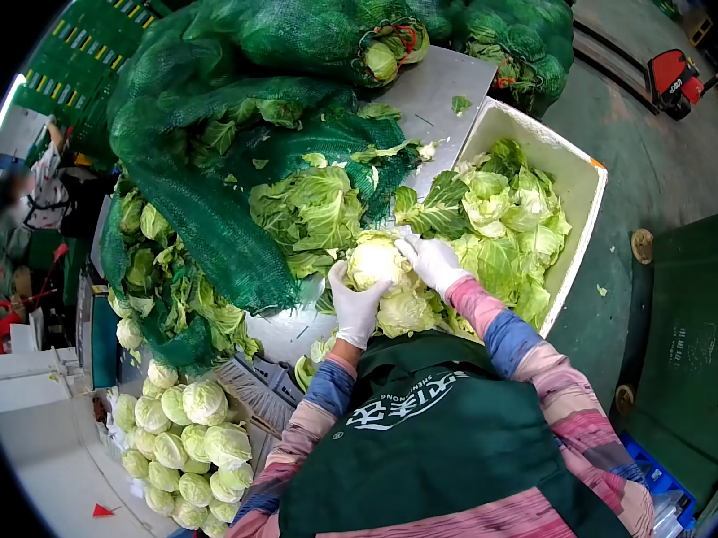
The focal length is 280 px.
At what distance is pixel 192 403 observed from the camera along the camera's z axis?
52.9cm

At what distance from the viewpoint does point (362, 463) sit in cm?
18.6

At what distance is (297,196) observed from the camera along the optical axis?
1.799ft

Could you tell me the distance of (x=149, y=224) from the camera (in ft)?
2.068

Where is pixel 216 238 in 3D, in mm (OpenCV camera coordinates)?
(-290, -62, 505)

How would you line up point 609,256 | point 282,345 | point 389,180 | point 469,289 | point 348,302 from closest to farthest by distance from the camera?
point 469,289 → point 348,302 → point 389,180 → point 282,345 → point 609,256

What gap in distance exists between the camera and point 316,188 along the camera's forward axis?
0.530 meters

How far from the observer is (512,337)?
0.321m

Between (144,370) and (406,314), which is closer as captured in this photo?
(406,314)

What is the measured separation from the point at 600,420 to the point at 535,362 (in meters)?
0.127

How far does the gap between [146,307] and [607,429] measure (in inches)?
45.24

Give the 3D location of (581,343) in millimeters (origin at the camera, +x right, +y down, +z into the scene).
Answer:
(1166, 394, 1060)

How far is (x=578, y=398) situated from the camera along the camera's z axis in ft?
0.683

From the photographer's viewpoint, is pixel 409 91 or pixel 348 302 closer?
pixel 348 302

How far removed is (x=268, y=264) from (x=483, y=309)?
404 mm

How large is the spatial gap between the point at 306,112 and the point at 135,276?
2.270 feet

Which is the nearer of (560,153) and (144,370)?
(560,153)

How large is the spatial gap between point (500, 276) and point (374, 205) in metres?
0.320

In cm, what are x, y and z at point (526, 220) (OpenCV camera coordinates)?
(39.3, -11.7, 55.5)

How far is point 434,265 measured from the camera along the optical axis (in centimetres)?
43.5

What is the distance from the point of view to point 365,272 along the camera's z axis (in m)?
0.472

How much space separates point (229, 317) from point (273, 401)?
230mm

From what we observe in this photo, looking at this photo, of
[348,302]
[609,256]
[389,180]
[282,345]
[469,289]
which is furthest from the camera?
[609,256]
